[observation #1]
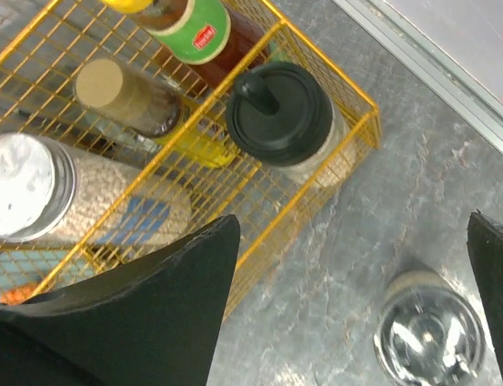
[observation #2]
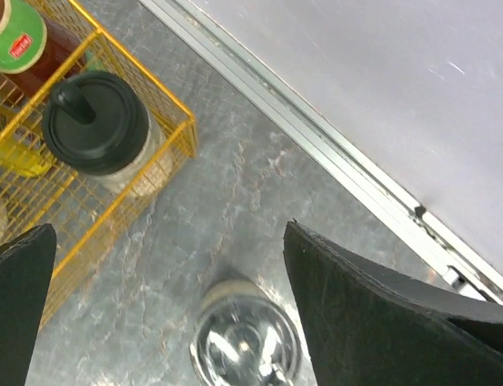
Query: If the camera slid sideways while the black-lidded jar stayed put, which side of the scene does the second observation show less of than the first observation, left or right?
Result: left
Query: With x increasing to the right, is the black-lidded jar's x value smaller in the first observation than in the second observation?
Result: no
